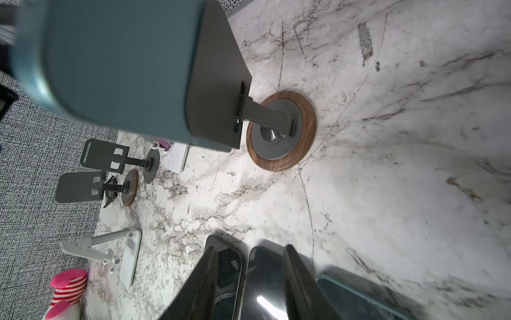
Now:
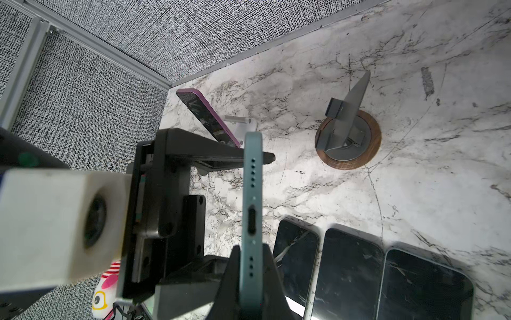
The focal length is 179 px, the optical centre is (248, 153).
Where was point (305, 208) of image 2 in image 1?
[234, 219]
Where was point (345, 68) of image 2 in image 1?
[278, 39]
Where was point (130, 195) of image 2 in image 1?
moved
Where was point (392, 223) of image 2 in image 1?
[324, 239]
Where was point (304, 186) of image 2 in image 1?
[235, 190]
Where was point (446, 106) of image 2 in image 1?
[388, 71]
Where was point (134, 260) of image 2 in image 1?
moved
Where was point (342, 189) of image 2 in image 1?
[272, 193]
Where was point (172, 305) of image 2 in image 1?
moved
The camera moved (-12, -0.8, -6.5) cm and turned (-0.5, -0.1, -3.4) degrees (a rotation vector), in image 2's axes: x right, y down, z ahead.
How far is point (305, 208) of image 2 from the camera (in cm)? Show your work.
Match in image 1: (234, 219)
Lens distortion: small
Corrected for the turn = (234, 219) rotated by (0.5, 0.1, 3.4) degrees = (231, 216)
Disparity in x = 231 - 305 = -74 px
Pixels from centre = 231 - 248 = -17 px
Depth = (focal length * move right - pixels from centre * move ahead) / disparity = (179 * (-12) - (-17) * (-6.5)) / (-74) = (-2148 - 110.5) / (-74) = -2258.5 / (-74) = 30.5 cm
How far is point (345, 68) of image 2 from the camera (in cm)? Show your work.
Match in image 1: (278, 39)
Lens distortion: small, but non-square pixels can throw off triangulation
Depth: about 31.5 cm
